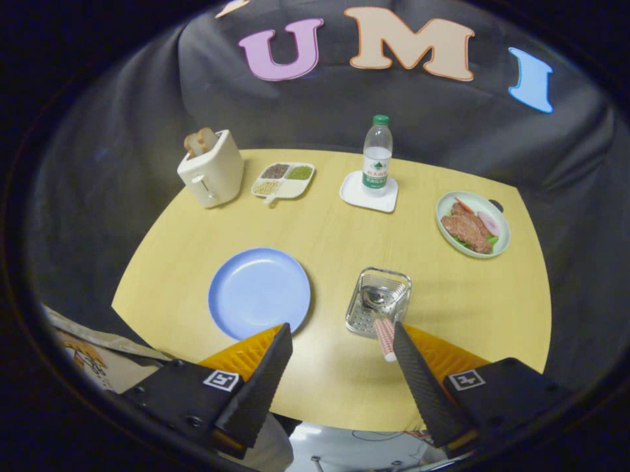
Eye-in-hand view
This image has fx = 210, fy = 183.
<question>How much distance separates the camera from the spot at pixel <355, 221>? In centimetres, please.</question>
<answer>46.8</answer>
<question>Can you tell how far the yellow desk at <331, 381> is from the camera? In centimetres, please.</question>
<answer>27.5</answer>
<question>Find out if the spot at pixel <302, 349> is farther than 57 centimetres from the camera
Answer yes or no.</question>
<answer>No.</answer>
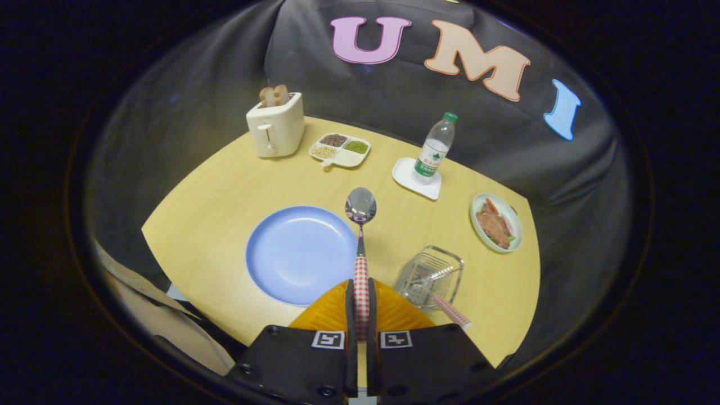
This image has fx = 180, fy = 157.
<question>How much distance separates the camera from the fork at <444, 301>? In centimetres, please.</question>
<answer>20.3</answer>
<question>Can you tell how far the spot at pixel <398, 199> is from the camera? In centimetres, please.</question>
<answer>43.5</answer>
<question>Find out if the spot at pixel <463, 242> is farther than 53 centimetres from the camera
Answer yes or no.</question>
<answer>No.</answer>
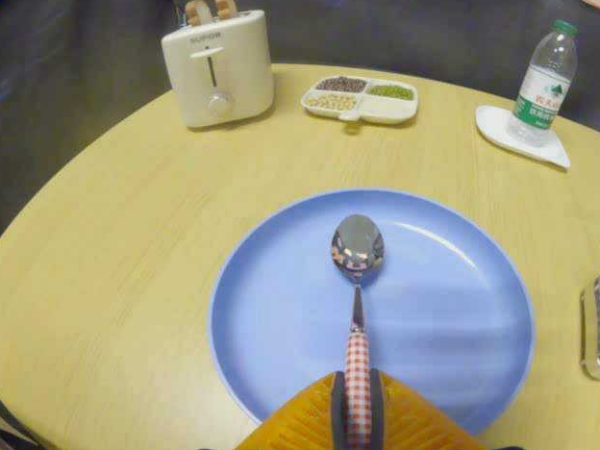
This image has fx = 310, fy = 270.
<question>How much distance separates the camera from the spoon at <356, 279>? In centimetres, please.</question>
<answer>20.5</answer>
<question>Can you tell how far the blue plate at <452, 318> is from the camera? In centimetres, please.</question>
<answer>18.3</answer>
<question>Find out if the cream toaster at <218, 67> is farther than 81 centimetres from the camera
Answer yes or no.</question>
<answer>No.</answer>
